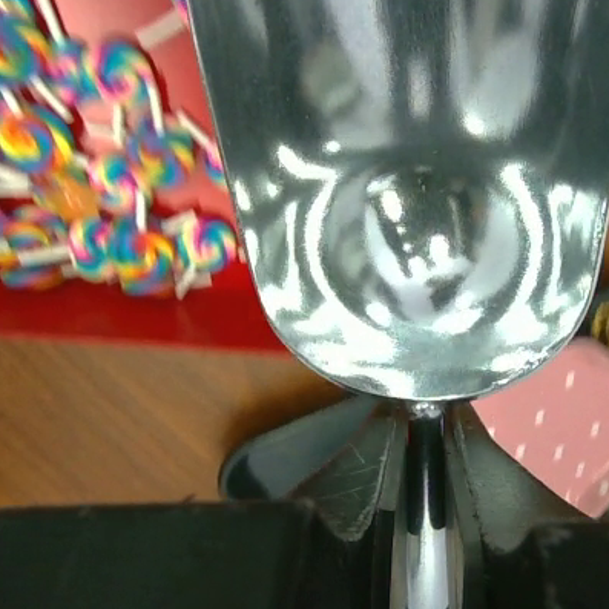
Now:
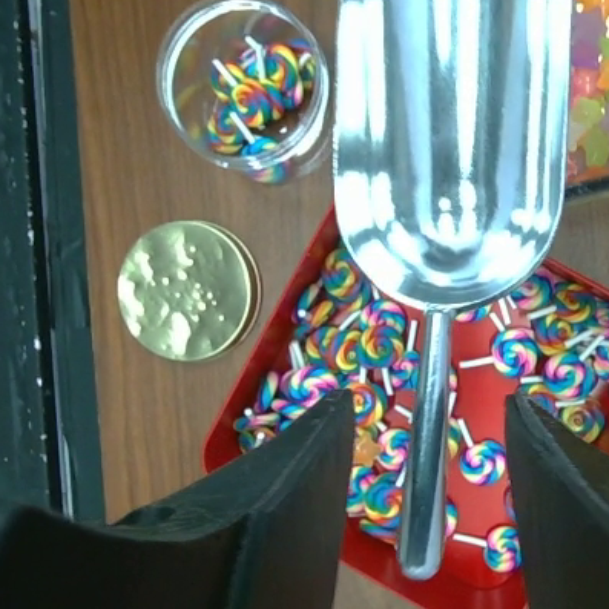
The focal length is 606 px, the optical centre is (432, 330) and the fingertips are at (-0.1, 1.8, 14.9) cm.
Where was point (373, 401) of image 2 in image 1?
[48, 134]
